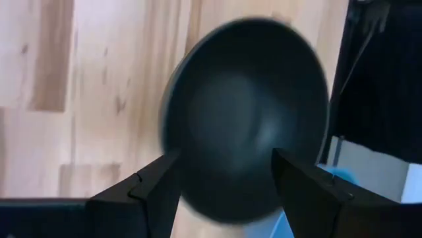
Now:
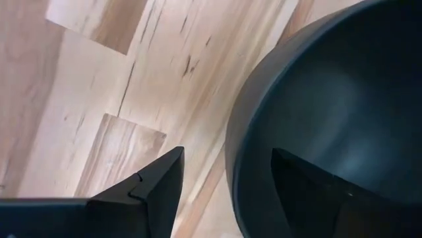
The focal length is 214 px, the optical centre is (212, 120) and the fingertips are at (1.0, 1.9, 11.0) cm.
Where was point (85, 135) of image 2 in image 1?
[48, 189]
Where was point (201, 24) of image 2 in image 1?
[118, 71]
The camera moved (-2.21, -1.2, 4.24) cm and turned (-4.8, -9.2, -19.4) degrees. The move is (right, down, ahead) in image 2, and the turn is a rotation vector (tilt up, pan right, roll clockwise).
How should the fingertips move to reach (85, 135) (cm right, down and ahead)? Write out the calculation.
Same point in image 1: (48, 189)
Lens distortion: small
Corrected for the turn = (48, 189) rotated by (4.8, 9.2, 19.4) degrees = (89, 118)
Disparity in y = 118 - 135 = -17 px
Pixels from centre = 118 - 120 = -2 px
Depth = (focal length × move down - pixels from centre × move ahead) / disparity = (214 × (-1.2) - (-2) × 4.24) / (-17) = (-256.8 - (-8.48)) / (-17) = -248.32 / (-17) = 14.6 cm
Right of the camera = (x - centre x) × depth / focal length = (85 - 212) × 14.6 / 214 = -8.7 cm
Down from the camera = (y - centre y) × depth / focal length = (135 - 120) × 14.6 / 214 = 1.0 cm
Offset = (right, down, depth) - fingertips = (-8.7, 1.0, 14.6) - (1.0, 1.9, 11.0) = (-9.7, -0.9, 3.6) cm
Between the fingers? no
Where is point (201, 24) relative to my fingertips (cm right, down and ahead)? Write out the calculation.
Same point in image 1: (118, 71)
Lens distortion: small
Corrected for the turn = (118, 71) rotated by (4.8, 9.2, 19.4) degrees = (178, 32)
Disparity in x = 178 - 201 = -23 px
Pixels from centre = 178 - 212 = -34 px
Depth = (focal length × move right - pixels from centre × move ahead) / disparity = (214 × (-2.21) - (-34) × 4.24) / (-23) = (-472.94 - (-144.16)) / (-23) = -328.78 / (-23) = 14.3 cm
Right of the camera = (x - centre x) × depth / focal length = (201 - 212) × 14.3 / 214 = -0.7 cm
Down from the camera = (y - centre y) × depth / focal length = (24 - 120) × 14.3 / 214 = -6.4 cm
Offset = (right, down, depth) - fingertips = (-0.7, -6.4, 14.3) - (1.0, 1.9, 11.0) = (-1.7, -8.3, 3.3) cm
Between the fingers? no
